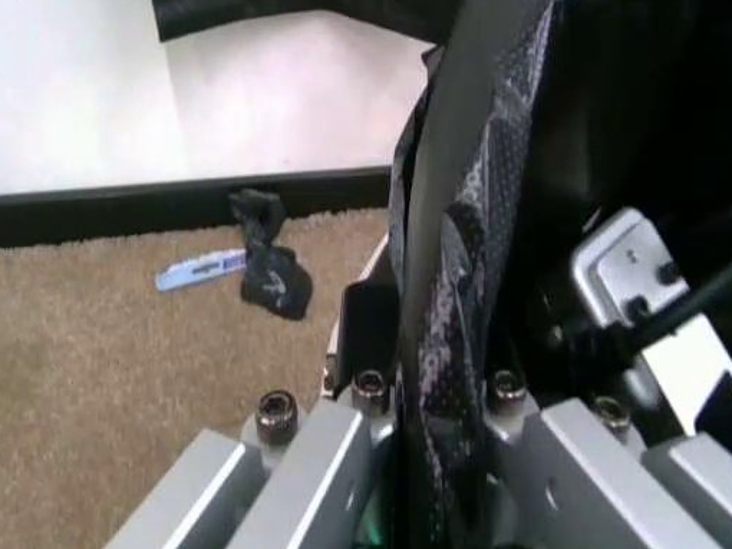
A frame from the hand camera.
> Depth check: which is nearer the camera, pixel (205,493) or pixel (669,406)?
Pixel (205,493)
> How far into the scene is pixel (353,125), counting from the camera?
Approximately 57.3 centimetres
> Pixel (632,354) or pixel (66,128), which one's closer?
Pixel (632,354)
